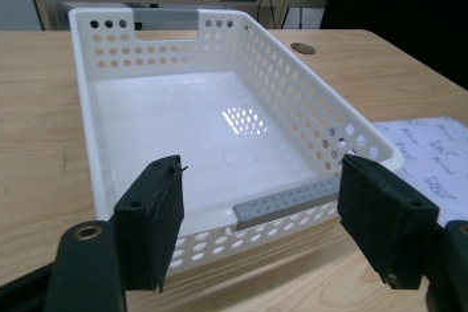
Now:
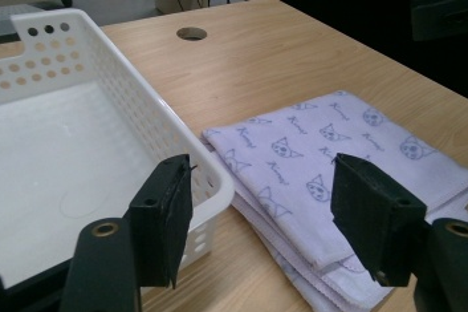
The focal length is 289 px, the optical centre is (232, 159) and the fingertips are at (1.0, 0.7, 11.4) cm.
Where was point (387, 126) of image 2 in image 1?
out of view
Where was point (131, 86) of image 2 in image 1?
[290, 77]
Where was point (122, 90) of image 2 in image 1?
[269, 80]
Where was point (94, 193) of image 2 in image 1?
[248, 153]
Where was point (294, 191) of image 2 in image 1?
[417, 183]
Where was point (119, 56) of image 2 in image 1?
[288, 52]
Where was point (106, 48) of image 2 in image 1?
[272, 45]
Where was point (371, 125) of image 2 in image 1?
out of view
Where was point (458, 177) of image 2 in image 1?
out of view
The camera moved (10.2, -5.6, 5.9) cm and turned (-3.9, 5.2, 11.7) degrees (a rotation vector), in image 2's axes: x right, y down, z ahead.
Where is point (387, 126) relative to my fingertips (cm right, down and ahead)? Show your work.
Match in image 1: out of view, so can't triangulate
Depth by eye: about 29.9 cm
Right of the camera: about 16.2 cm
Down from the camera: about -3.4 cm
Offset = (right, down, depth) - fingertips = (16.2, -3.4, 29.9) - (1.0, 0.7, 11.4) = (15.2, -4.1, 18.5) cm
If I closed now, would that point be between the fingertips? no
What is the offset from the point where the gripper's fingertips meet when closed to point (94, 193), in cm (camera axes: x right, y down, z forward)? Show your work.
Match in image 1: (248, 153)
Lens distortion: small
With the camera's turn undone = (248, 153) rotated by (3.9, -5.2, -11.7) degrees = (218, 133)
Shift in x = 218 - 94 = 124 px
Pixels from centre = 218 - 232 = -14 px
Depth = (focal length * move right - pixels from centre * move ahead) / shift = (289 * 10.2 - (-14) * 5.9) / 124 = (2947.8 - (-82.6)) / 124 = 3030.4 / 124 = 24.4 cm
Right of the camera = (x - centre x) * depth / focal length = (94 - 232) * 24.4 / 289 = -11.7 cm
Down from the camera = (y - centre y) * depth / focal length = (193 - 159) * 24.4 / 289 = 2.9 cm
Offset = (right, down, depth) - fingertips = (-11.7, 2.9, 24.4) - (1.0, 0.7, 11.4) = (-12.7, 2.2, 13.0) cm
If I closed now, would that point be between the fingertips? no
